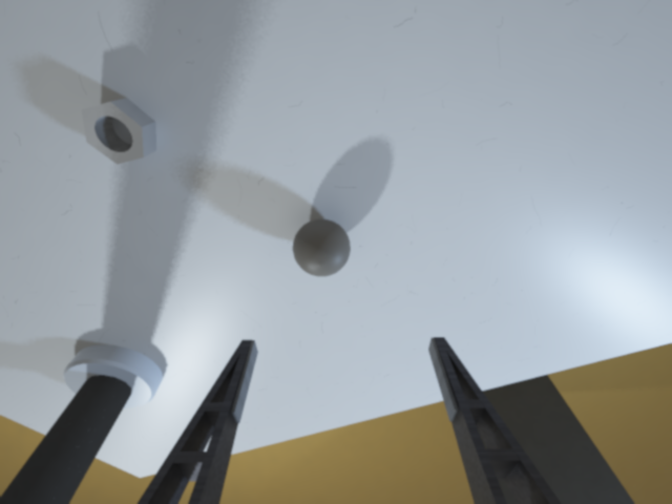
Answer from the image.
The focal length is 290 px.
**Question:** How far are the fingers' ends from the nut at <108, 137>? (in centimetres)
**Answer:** 19.2

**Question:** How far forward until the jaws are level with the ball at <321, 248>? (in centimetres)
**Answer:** 8.0

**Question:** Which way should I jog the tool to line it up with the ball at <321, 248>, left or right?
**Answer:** left

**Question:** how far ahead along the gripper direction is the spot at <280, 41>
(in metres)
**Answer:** 0.121

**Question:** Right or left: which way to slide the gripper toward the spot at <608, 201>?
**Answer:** right

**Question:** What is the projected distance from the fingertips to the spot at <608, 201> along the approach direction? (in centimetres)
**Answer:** 12.5

